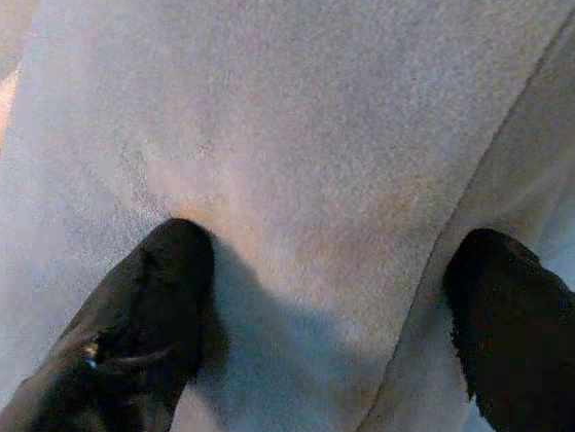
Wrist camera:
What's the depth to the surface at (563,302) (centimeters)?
6.9 centimeters
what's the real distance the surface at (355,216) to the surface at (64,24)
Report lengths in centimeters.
7.6 centimeters
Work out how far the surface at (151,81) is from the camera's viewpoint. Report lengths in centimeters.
8.2 centimeters
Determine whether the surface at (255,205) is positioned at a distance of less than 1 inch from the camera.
no
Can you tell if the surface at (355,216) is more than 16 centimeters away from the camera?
no
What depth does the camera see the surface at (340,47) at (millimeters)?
63 millimeters
